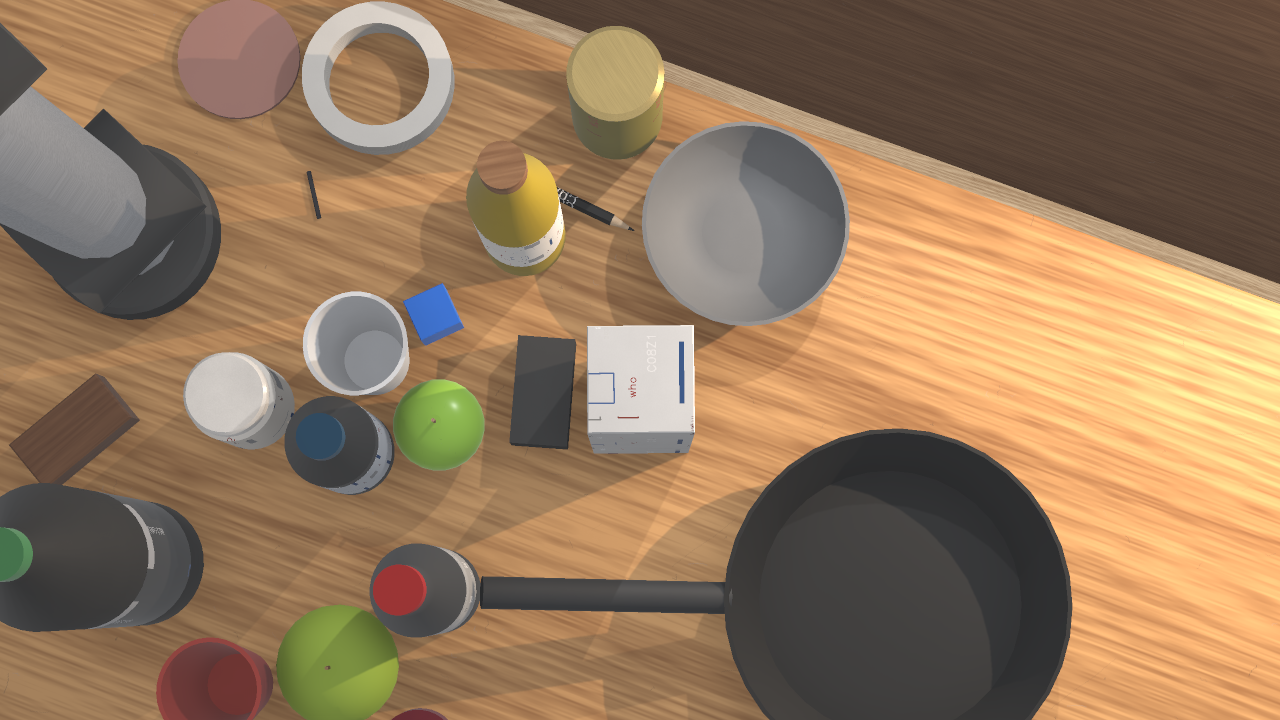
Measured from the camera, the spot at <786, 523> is 1.36 m away.
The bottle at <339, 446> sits 1.23 m from the camera.
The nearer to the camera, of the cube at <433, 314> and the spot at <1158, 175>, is the cube at <433, 314>.
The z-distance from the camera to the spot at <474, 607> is 1.34 m.
